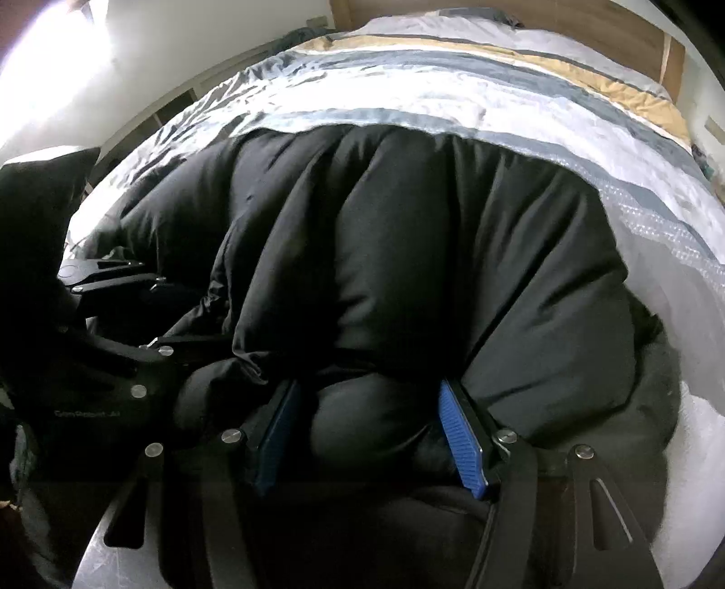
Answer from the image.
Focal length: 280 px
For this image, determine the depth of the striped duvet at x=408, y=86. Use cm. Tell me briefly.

Around 39.3 cm.

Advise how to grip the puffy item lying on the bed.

Pinch a fold of the soft fabric firmly between the fingers and lift slowly so it doesn't slip or snag.

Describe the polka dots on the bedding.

The bedding has stripes, not polka dots.

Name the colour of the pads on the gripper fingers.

Blue

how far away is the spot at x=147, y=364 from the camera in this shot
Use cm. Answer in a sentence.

That's 9.0 cm.

